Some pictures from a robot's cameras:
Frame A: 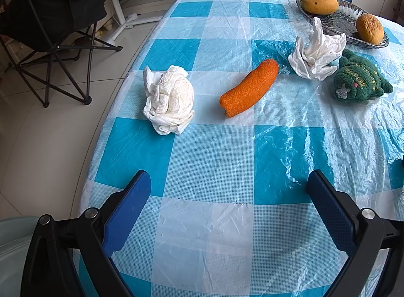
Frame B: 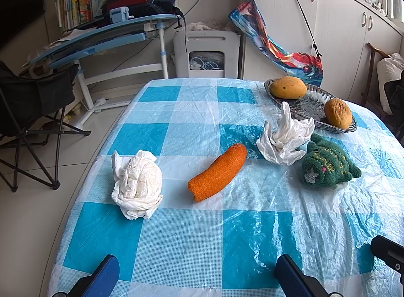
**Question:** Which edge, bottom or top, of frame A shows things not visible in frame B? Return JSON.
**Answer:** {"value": "bottom"}

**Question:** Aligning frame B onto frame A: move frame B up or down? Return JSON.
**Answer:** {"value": "up"}

